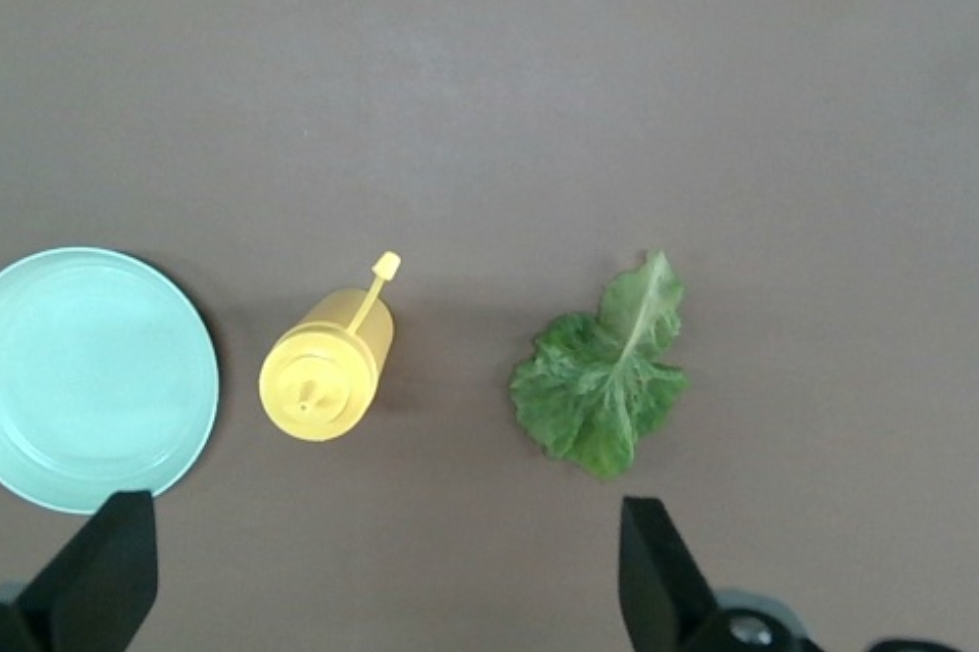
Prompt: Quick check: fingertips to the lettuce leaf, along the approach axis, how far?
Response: Around 40.6 cm to go.

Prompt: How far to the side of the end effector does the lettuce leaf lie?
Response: Just about 12.3 cm to the right.

